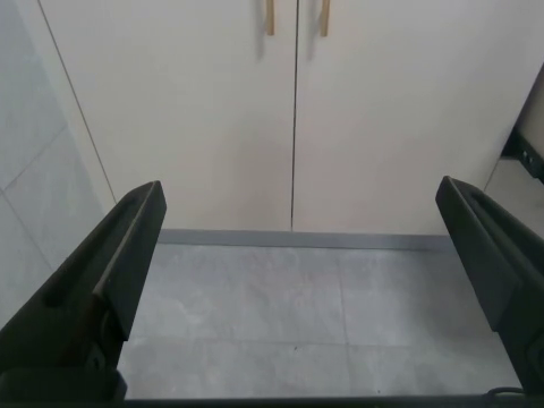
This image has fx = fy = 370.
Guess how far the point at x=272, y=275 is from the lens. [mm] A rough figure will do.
Around 968 millimetres.
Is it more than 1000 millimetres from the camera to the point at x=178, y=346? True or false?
False.
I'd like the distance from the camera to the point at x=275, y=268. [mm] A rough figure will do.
Around 987 millimetres.
